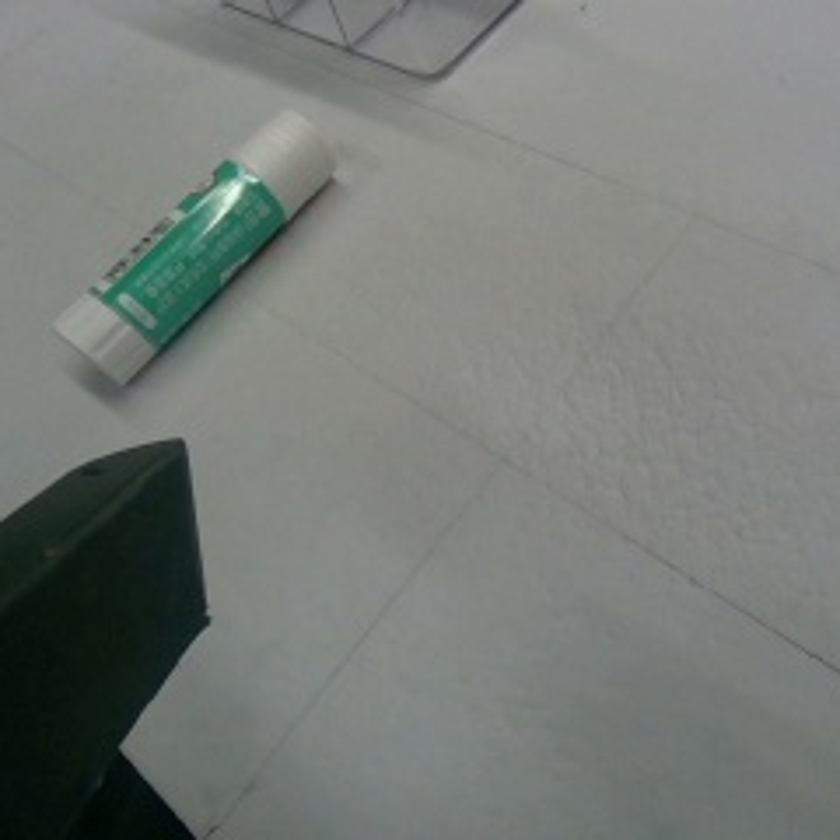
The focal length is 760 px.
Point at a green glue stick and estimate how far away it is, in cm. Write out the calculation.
Position in the image: (124, 320)
Edges: (88, 356), (313, 131)
Size in the image = √((313 − 88)² + (356 − 131)²) = 318 px
Real size ≈ 9.4 cm
Depth = focal length × real size ÷ size in the image = 760 × 9.4 ÷ 318 = 22.5 cm
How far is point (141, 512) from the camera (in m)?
0.076
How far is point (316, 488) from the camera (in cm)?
20.0
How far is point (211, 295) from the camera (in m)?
0.229
